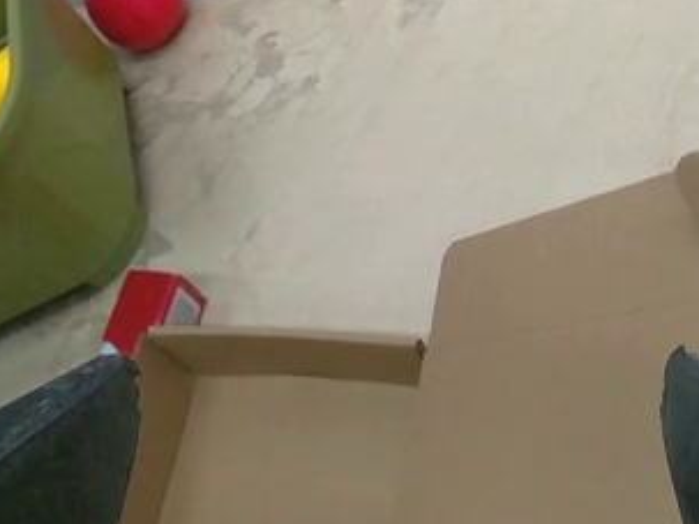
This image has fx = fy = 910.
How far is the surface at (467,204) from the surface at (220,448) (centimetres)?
21.9
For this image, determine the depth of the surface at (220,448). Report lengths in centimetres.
57.3
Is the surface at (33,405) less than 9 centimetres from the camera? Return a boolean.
False
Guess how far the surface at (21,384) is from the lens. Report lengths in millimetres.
669
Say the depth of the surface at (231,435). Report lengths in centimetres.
57.4
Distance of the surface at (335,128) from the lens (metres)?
0.659
